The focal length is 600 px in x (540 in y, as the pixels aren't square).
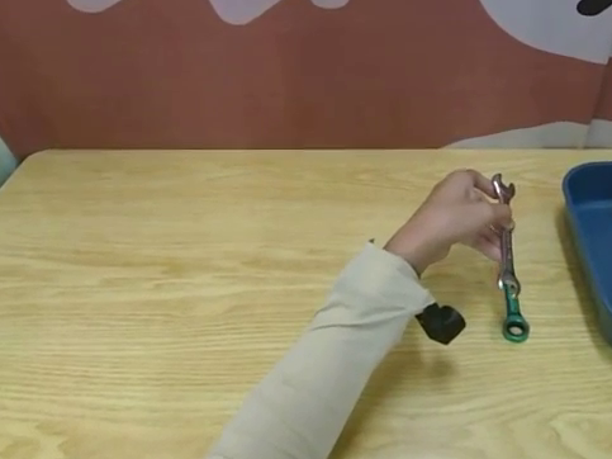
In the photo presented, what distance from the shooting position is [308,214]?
69.6 centimetres

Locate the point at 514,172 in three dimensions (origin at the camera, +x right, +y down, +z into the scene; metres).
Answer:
(0.258, -0.076, 0.708)

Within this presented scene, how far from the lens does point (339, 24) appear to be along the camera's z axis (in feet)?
2.044

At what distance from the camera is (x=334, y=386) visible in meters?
0.447

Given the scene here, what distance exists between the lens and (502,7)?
581 mm

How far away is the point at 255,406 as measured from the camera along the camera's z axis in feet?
1.441

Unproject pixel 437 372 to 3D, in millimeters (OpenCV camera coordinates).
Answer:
(117, 139, 539)

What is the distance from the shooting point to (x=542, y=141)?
729 millimetres

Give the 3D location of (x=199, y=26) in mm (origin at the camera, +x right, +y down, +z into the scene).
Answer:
(-115, -246, 657)

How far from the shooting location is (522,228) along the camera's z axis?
65.0 centimetres

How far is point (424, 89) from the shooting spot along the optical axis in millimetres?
682

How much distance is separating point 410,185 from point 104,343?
35.9 centimetres

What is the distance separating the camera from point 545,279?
59.6 cm

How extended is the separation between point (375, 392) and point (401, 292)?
12.7 cm
